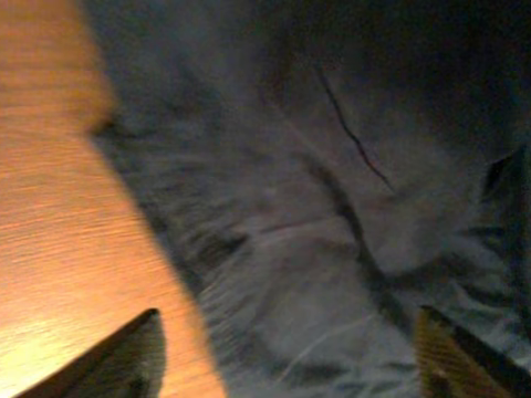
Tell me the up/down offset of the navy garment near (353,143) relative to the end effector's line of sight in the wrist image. up 1.6 cm
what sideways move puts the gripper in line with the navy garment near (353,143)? right 3.2 cm
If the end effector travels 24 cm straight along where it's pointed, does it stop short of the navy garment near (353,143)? no
